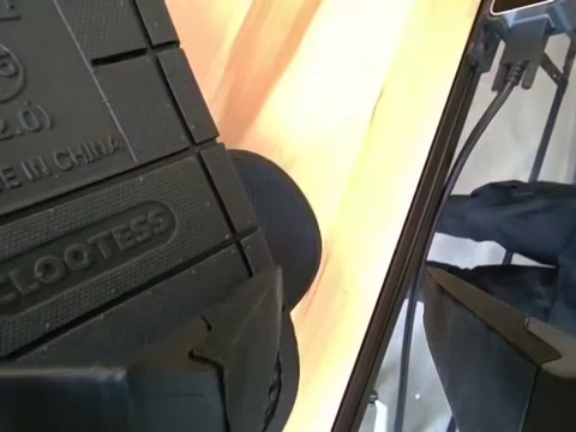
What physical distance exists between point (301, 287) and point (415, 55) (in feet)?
0.500

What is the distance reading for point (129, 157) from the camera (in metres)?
0.104

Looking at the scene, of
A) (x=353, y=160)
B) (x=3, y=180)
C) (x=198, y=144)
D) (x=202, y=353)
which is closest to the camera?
(x=202, y=353)

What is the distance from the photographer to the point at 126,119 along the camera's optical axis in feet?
0.340

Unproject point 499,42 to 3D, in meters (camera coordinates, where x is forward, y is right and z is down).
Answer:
(0.239, 0.137, -0.112)

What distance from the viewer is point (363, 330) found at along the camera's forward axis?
22.9cm

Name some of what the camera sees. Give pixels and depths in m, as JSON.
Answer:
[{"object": "sole", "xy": [69, 180], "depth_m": 0.097}]

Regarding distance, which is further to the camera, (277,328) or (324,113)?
(324,113)

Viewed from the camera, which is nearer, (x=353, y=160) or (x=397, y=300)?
(x=353, y=160)

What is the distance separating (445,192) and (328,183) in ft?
0.298

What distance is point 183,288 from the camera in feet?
0.365

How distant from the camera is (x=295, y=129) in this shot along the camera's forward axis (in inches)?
7.57

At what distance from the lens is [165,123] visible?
10.9 centimetres

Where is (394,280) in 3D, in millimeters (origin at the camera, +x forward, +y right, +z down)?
(235, 66, 40)

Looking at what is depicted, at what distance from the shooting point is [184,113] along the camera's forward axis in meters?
0.111

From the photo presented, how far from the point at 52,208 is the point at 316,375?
168 millimetres

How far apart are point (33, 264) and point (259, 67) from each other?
0.125 meters

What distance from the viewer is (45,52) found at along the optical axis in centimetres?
9.4
